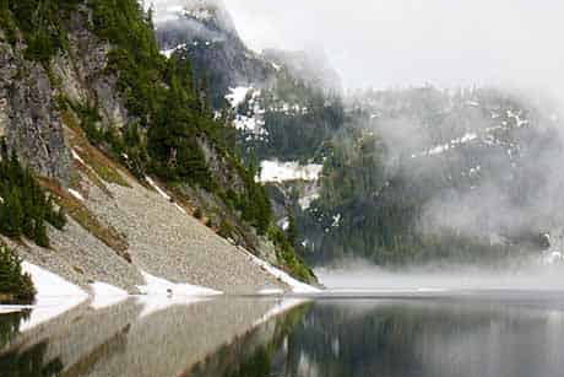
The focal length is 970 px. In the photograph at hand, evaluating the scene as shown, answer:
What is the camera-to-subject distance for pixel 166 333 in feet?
180

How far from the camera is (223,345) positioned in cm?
4928

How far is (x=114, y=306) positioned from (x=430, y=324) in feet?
83.7

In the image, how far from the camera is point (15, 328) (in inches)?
2129

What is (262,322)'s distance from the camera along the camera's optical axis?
68.7 m

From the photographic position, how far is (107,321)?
62163mm

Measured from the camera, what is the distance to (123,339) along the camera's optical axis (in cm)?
4958

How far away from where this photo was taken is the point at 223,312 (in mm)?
78135

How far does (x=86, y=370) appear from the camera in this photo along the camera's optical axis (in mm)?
36660

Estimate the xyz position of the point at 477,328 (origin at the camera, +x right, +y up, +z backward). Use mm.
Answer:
(14197, -10161, -69390)

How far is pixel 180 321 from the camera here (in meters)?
65.5

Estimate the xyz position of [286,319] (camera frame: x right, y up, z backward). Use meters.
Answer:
(0.39, -9.76, -72.59)

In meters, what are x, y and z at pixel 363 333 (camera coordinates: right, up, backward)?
(5.27, -9.30, -62.17)

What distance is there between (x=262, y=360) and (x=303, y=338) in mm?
12553

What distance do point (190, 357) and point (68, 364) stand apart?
20.4 ft
